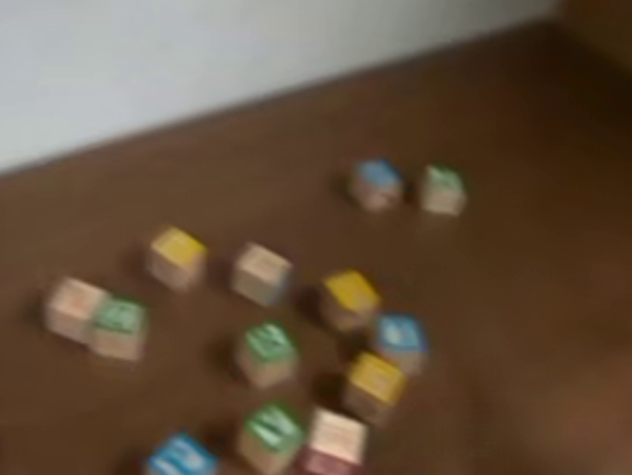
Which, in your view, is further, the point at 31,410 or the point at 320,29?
the point at 320,29

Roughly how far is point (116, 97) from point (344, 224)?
0.803ft

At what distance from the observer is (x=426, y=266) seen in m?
0.699

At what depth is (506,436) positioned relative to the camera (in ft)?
1.928

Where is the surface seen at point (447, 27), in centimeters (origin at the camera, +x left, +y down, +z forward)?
(-17.0, -27.3, 98.3)

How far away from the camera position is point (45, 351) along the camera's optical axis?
1.808 ft

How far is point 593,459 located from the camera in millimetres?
589

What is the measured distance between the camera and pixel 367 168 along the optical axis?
0.735 metres

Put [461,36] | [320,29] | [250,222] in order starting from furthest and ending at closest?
[461,36]
[320,29]
[250,222]

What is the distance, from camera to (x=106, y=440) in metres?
0.516

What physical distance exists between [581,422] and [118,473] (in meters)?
0.348

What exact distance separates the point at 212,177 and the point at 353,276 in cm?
18.4

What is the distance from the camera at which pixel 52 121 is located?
0.673 meters

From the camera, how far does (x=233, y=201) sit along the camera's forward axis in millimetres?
707

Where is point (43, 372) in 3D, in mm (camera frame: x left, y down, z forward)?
(194, 96, 540)

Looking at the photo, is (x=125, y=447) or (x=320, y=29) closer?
(x=125, y=447)

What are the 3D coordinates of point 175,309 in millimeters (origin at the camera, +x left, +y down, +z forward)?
(112, 56, 604)

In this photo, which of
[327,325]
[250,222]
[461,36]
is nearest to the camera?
[327,325]

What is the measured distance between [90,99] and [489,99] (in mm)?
484

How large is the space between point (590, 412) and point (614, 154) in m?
0.381

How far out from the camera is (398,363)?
23.44 inches

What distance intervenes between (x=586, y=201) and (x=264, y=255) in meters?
0.383

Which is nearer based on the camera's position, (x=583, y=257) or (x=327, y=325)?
(x=327, y=325)
